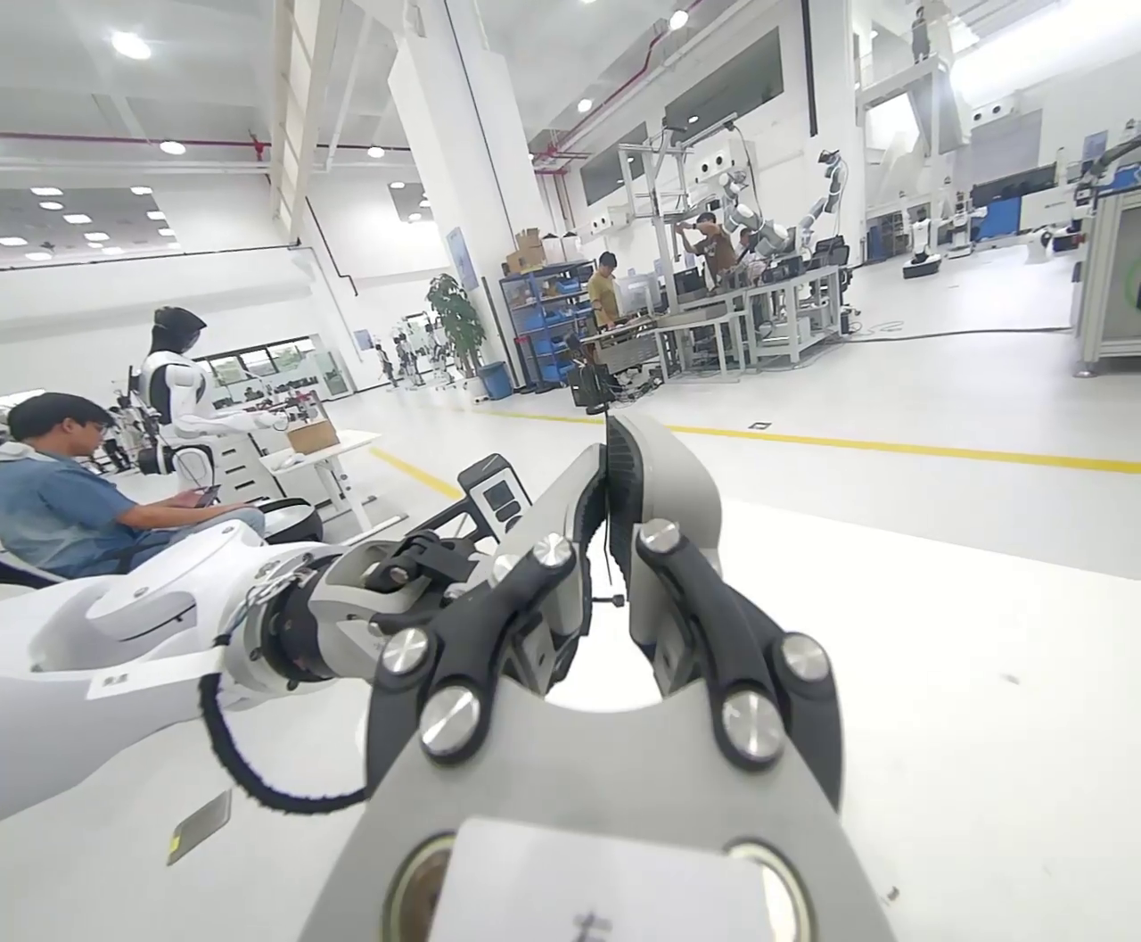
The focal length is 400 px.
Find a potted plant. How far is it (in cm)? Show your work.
Pixel: (456, 321)
Opposite edges: (438, 277), (481, 366)
Size in the image = √((481 - 438)² + (366 - 277)²) = 99 px
Physical size ≈ 131.9 cm
Distance from the camera = focal length × physical size / size in the image = 400 × 131.9 / 99 = 532.9 cm
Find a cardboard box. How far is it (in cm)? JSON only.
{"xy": [313, 436], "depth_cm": 255.1}
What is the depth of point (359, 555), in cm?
19.2
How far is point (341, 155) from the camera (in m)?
6.216
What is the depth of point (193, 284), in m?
5.678
